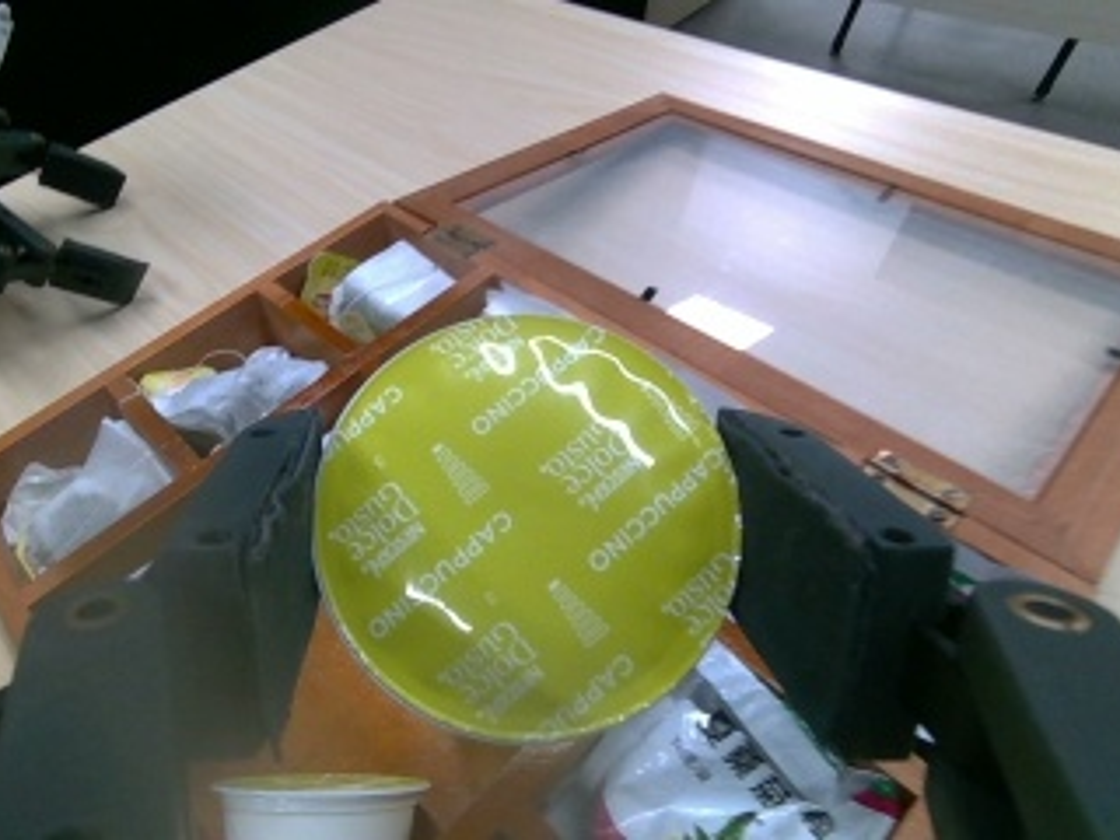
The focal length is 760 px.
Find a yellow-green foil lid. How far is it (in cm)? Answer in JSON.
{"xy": [526, 530], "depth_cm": 8.2}
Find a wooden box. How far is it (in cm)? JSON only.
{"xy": [712, 236], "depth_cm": 34.6}
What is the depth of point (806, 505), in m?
0.075
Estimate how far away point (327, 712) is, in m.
0.220
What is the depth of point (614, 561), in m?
0.082
